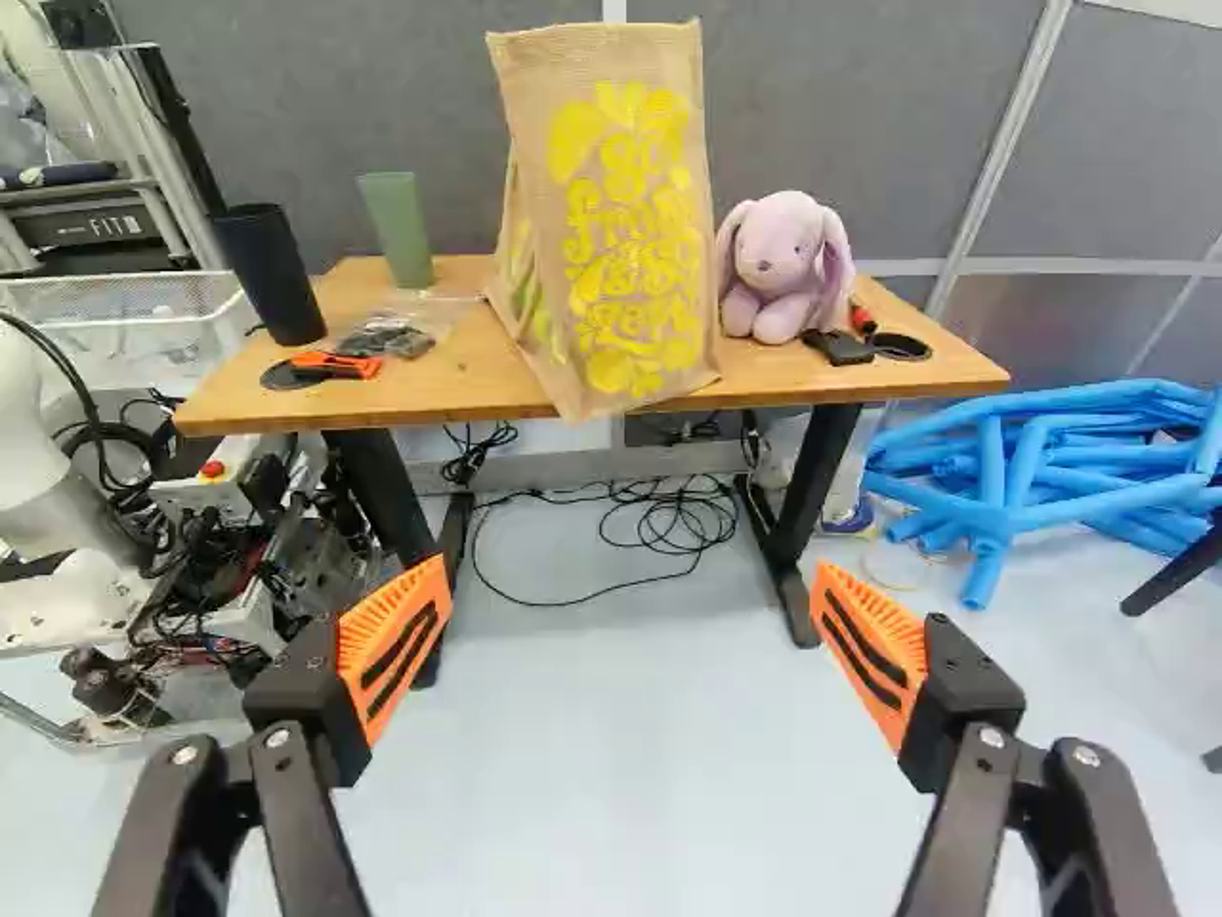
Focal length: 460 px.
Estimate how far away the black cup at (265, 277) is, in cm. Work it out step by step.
True size ≈ 7.7 cm
Edge pixels: (242, 286), (301, 264)
Size in pixels = √((301 − 242)² + (286 − 264)²) = 63 px
Depth = focal length × true size ÷ size in pixels = 460 × 7.7 ÷ 63 = 56.2 cm
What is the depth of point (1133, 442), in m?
1.400
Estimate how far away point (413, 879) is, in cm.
75.1
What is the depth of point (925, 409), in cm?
149.5
